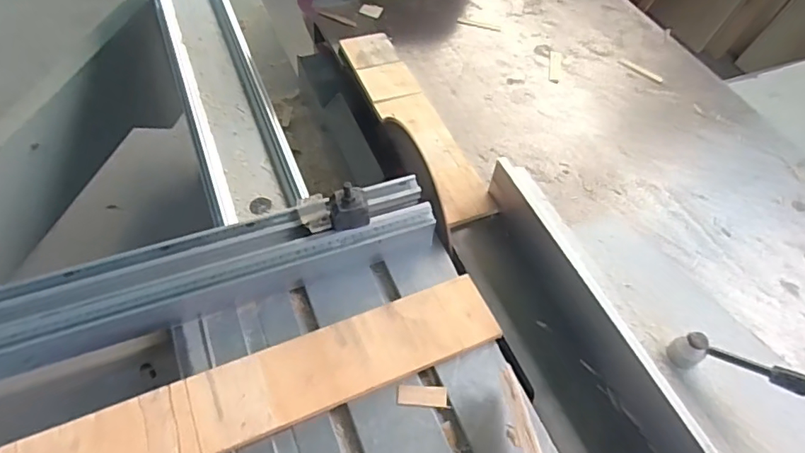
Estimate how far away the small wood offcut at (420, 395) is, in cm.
58.7
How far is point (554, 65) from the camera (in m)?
0.98
